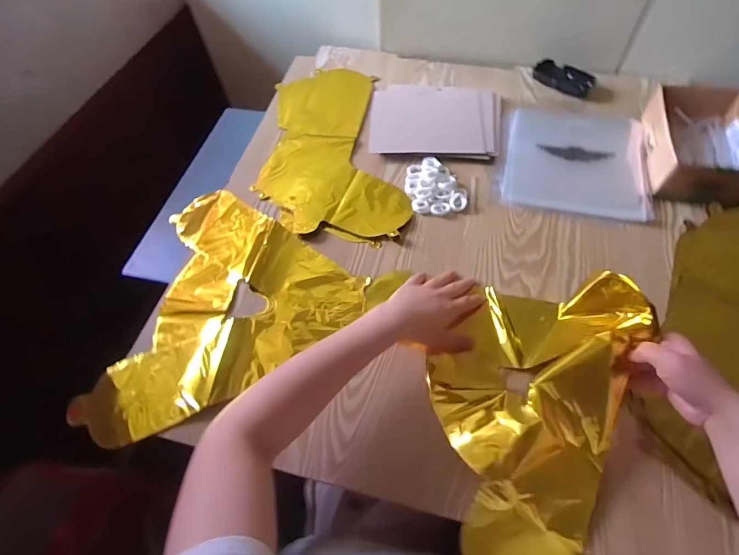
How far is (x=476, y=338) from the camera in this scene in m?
0.523

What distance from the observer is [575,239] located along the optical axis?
59.5cm

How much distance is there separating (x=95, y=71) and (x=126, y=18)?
18.2 cm

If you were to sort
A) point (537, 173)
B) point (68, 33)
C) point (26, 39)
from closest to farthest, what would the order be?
point (537, 173), point (26, 39), point (68, 33)

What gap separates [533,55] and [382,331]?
66.2 cm

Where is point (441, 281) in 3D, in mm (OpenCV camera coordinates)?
(96, 5, 546)

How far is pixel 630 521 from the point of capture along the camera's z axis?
0.410 meters

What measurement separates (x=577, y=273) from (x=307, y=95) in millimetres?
587

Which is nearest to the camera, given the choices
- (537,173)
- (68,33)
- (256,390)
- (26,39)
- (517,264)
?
(256,390)

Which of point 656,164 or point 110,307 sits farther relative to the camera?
point 110,307

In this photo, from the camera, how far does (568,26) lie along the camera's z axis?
734mm

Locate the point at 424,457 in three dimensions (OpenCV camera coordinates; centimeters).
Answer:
(6.3, 20.4, 46.2)

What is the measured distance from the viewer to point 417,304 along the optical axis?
1.618ft

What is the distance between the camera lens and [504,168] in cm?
67.1

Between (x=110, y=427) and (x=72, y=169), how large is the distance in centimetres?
64.5

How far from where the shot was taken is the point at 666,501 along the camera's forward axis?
417 mm

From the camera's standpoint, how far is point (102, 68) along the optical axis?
3.372ft

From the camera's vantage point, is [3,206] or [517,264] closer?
[517,264]

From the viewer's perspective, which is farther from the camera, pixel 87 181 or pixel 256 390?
pixel 87 181

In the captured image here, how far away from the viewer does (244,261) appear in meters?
0.602

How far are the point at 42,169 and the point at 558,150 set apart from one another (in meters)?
0.958

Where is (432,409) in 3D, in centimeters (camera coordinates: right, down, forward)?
(7.5, 15.7, 48.5)

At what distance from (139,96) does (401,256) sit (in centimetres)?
98.6
